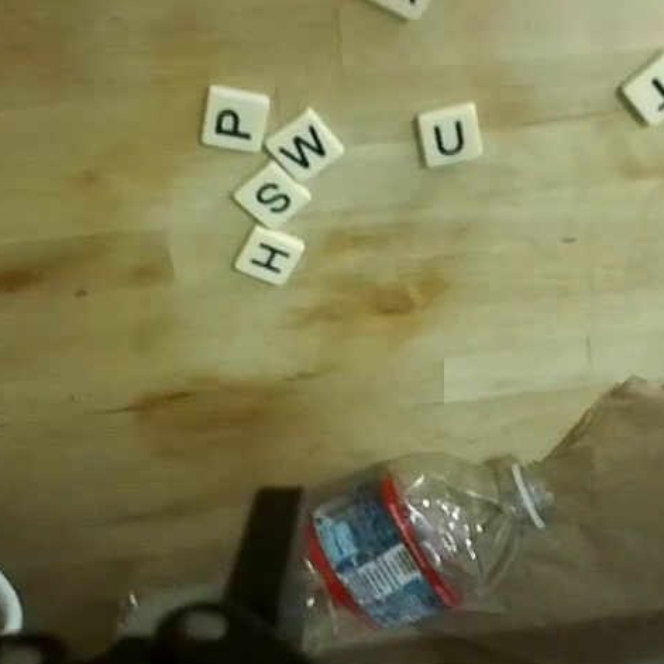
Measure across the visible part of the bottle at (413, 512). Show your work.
Physical size ≈ 6.5 cm
Edges: (400, 457), (439, 612)
Apparent size = sqrt((439 - 400)^2 + (612 - 457)^2) = 160 px
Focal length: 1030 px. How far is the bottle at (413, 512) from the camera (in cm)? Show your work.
Distance from the camera = focal length * physical size / apparent size = 1030 * 6.5 / 160 = 41.8 cm
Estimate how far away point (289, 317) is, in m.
0.379
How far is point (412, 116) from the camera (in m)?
0.332
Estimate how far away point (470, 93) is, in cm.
33.0
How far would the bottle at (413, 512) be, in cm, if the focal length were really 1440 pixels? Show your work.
Distance from the camera = focal length * physical size / apparent size = 1440 * 6.5 / 160 = 58.5 cm
